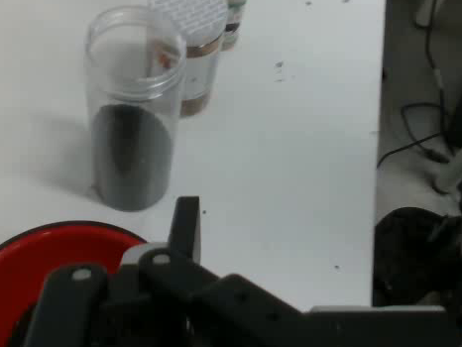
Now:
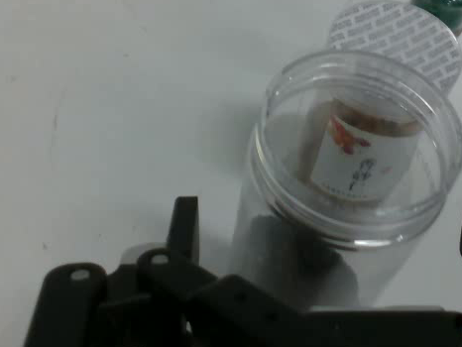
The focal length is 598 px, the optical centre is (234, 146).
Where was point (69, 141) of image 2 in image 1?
out of view
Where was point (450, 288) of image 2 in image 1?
[241, 154]
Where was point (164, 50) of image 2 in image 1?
[55, 4]
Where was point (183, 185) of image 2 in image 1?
[70, 97]
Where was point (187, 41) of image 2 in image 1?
out of view
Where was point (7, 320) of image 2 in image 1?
out of view
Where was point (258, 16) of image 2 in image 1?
out of view
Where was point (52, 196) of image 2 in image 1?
out of view
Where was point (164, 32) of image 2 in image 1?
out of view
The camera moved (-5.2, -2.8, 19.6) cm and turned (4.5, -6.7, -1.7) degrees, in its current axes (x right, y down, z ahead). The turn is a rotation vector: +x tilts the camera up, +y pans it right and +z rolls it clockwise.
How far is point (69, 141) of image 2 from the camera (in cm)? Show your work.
Match in image 1: out of view, so can't triangulate
Depth by eye ≈ 37.7 cm
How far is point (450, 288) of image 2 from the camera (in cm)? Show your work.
Match in image 1: (241, 154)
Lens distortion: small
Corrected for the turn = (241, 154) rotated by (-4.5, 6.7, 1.7) degrees = (311, 203)
Shift in x = 311 − 450 = -139 px
Pixels from centre = 311 − 234 = 77 px
Depth = (focal length × move right − pixels from centre × move ahead) / shift = (598 × (-5.2) − 77 × 19.6) / (-139) = (-3109.6 − 1509.2) / (-139) = -4618.8 / (-139) = 33.2 cm
